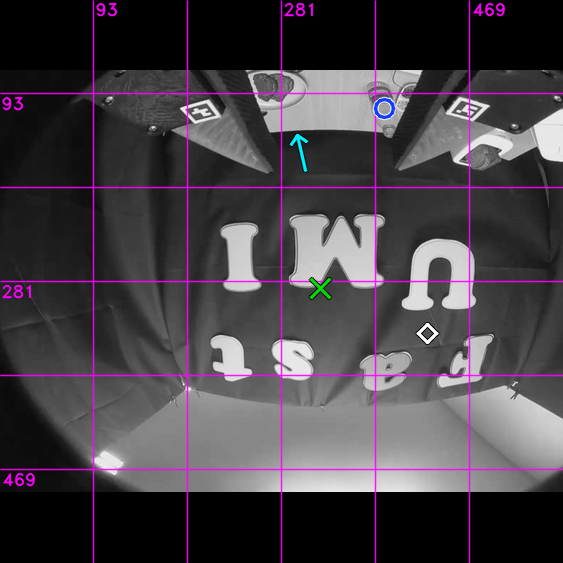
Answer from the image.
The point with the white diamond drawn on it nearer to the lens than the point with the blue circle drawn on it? No
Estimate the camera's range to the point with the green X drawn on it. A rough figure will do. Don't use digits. Eight hundred seventy-one millimetres
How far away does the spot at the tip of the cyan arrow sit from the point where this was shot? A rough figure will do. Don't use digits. Seven hundred twenty-nine millimetres
